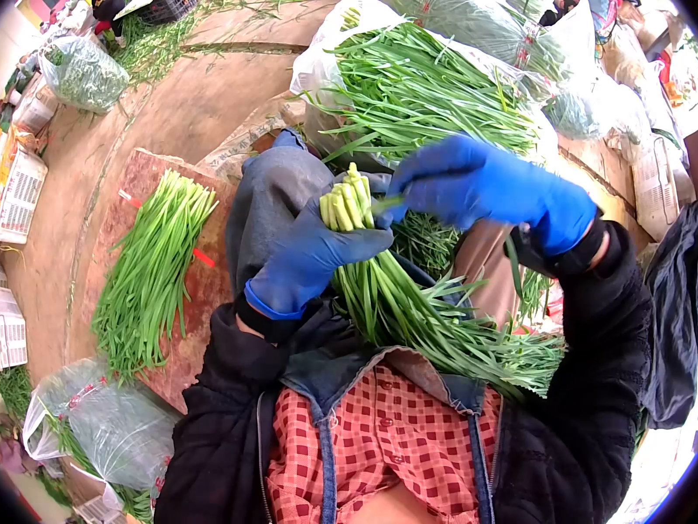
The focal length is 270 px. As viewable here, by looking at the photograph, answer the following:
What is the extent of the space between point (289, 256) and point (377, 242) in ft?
0.249

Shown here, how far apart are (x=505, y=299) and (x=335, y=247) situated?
31.2 cm

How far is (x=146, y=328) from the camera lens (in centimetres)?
38.9

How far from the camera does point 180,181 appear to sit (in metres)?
0.393

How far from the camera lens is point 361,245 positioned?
22.0 cm

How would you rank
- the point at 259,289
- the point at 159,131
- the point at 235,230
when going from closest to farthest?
the point at 259,289 → the point at 235,230 → the point at 159,131

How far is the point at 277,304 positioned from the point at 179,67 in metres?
1.369

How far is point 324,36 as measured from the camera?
1.254 ft

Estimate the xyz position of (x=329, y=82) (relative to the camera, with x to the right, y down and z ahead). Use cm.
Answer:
(-3.4, -31.7, 39.8)

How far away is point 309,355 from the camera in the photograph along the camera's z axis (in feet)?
1.090

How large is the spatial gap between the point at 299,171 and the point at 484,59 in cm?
56.0

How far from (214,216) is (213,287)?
0.130 m

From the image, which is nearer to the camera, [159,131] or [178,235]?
[178,235]

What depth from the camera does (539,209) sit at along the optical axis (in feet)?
0.469

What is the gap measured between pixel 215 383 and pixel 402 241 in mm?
531

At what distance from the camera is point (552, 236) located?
0.501 ft

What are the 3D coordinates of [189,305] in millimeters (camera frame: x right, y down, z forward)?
(-296, 86, 430)

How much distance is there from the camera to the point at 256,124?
79.4cm

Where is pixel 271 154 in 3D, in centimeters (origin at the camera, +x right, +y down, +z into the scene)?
(-10.6, -14.6, 33.6)

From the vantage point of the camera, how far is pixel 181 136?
2.620ft

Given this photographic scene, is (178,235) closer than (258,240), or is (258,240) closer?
(258,240)

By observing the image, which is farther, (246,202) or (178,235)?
(178,235)

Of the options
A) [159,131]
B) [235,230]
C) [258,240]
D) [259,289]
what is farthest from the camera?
[159,131]
